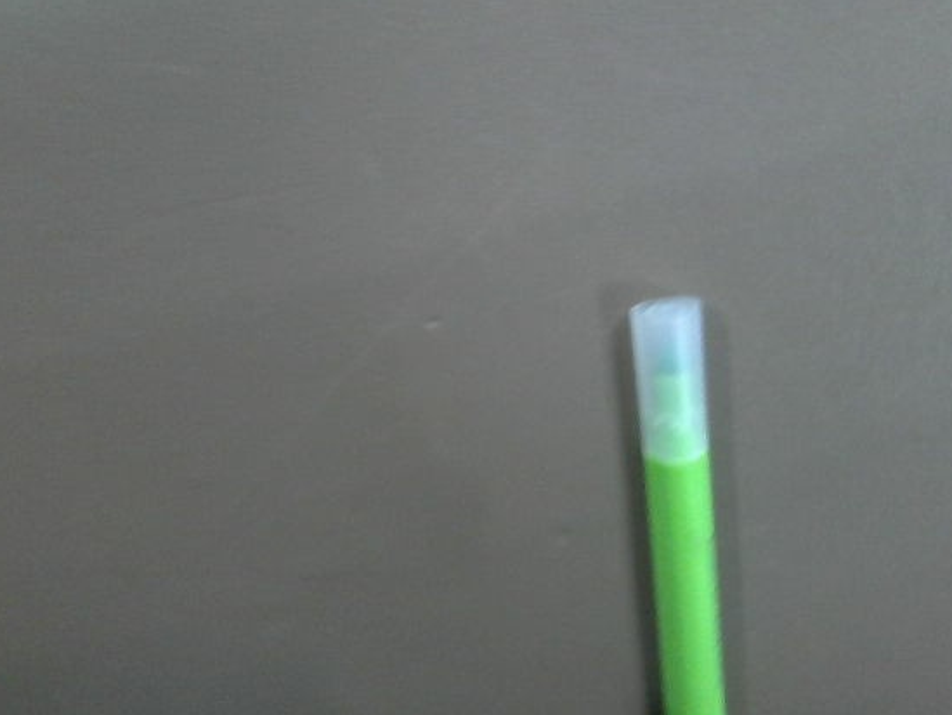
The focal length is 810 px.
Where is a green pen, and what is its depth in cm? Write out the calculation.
Pixel: (666, 327)
Edge pixels: (650, 541), (712, 538)
Apparent size = sqrt((712 - 650)**2 + (541 - 538)**2) = 62 px
Real size ~ 1.5 cm
Depth = focal length * real size / apparent size = 810 * 1.5 / 62 = 19.6 cm
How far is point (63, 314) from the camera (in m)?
0.178
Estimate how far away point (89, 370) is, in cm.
18.2
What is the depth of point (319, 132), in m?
0.170
